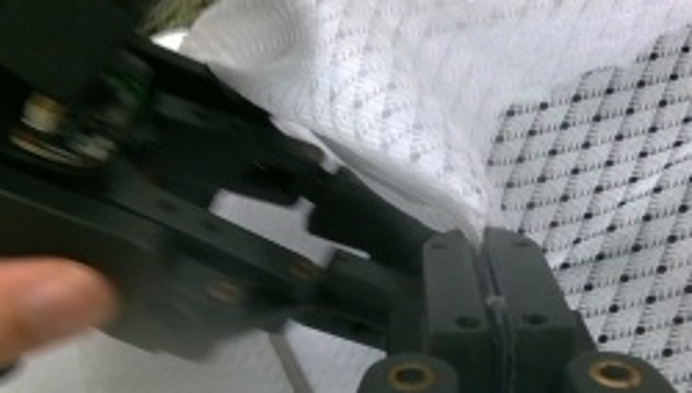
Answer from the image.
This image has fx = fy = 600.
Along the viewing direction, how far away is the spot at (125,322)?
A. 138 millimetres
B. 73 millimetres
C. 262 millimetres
A
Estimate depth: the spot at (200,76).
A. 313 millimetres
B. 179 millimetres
B
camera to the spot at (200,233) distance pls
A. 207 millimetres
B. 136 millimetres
B
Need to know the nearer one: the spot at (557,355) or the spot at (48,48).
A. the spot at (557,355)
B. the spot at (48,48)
A
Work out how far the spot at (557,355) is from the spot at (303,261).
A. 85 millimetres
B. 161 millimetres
A
